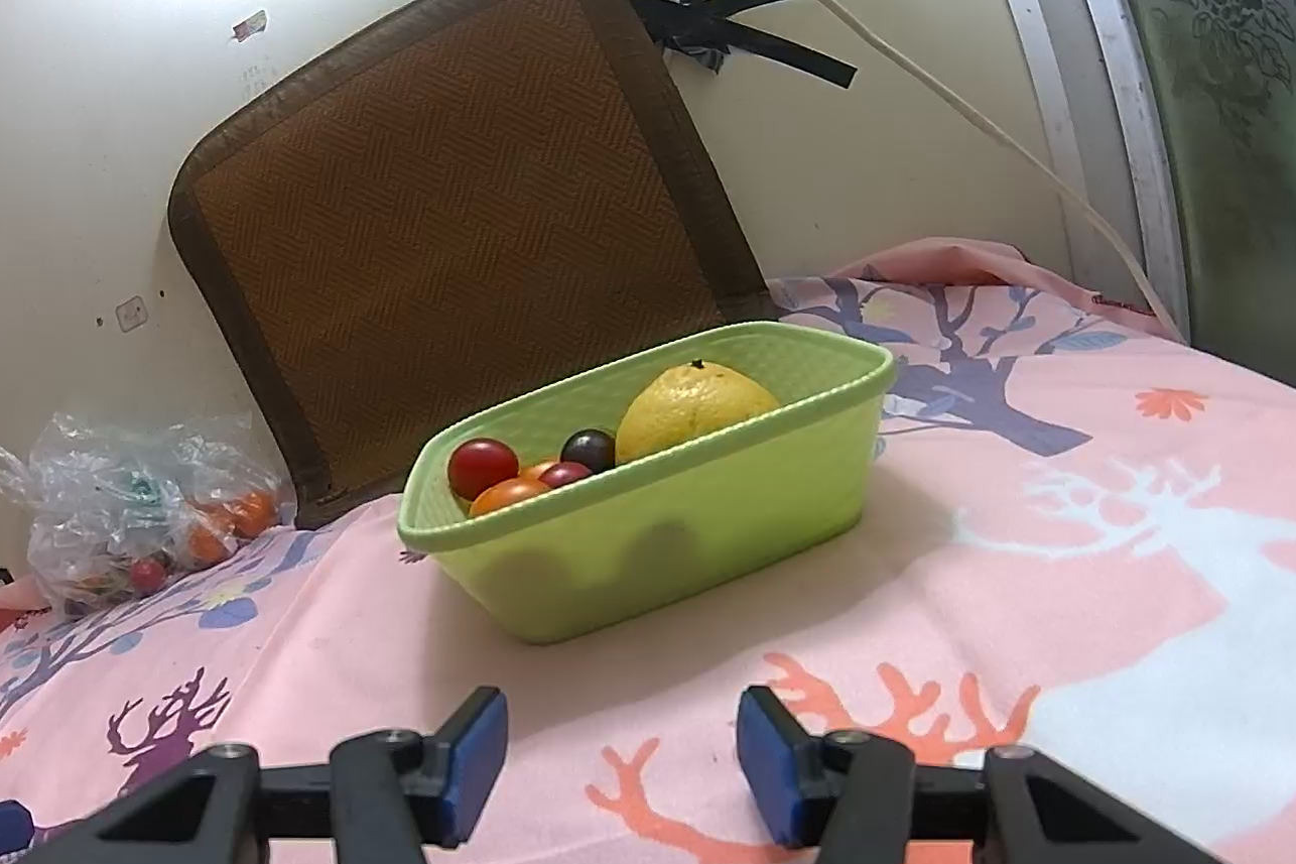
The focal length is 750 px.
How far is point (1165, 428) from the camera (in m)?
0.225
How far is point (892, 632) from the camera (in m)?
0.189
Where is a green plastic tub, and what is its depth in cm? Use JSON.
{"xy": [627, 540], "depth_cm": 22.1}
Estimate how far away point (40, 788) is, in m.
0.256
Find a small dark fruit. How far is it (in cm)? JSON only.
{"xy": [582, 441], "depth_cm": 29.9}
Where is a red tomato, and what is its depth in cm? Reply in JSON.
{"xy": [482, 464], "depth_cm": 30.8}
